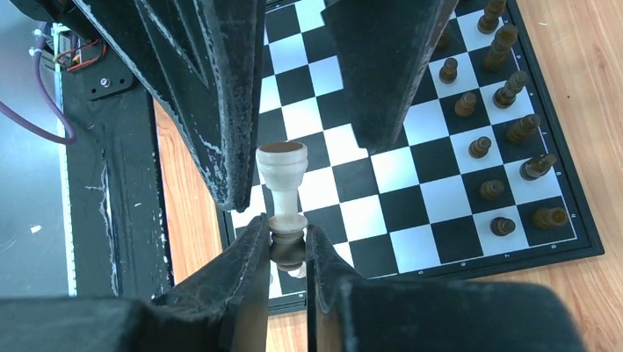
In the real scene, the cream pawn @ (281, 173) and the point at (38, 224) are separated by 45.5 cm, point to point.
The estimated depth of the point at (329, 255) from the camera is 10.4 cm.
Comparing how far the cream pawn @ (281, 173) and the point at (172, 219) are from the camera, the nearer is the cream pawn @ (281, 173).
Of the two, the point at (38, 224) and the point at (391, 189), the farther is the point at (38, 224).
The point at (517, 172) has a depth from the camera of 31.7 cm.
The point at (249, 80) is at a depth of 7.9 cm.
